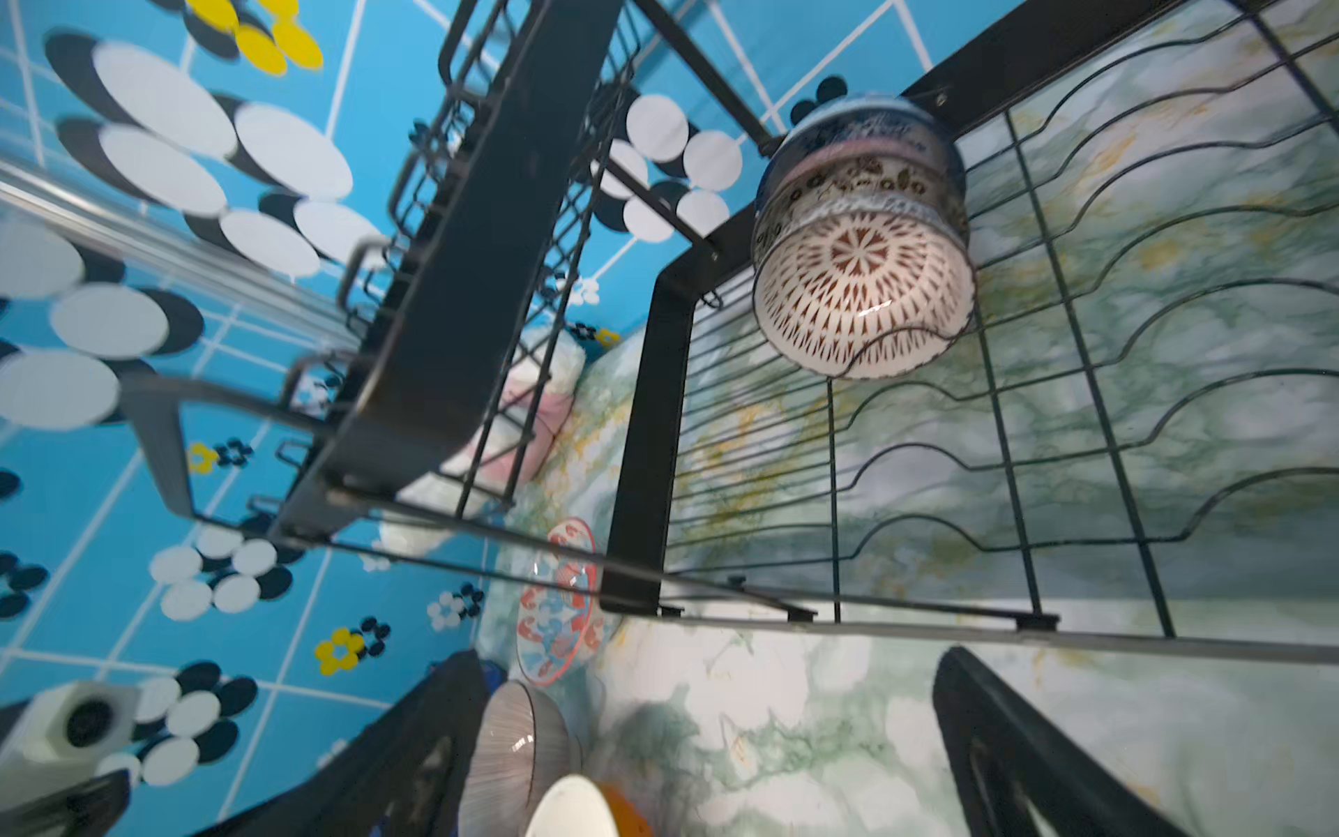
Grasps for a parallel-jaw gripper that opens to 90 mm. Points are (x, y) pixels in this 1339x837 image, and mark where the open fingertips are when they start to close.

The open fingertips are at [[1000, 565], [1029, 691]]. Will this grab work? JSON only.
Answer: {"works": true}

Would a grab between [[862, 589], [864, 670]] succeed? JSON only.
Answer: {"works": false, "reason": "off_balance"}

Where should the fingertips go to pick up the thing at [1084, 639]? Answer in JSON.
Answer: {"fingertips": [[946, 589], [957, 680]]}

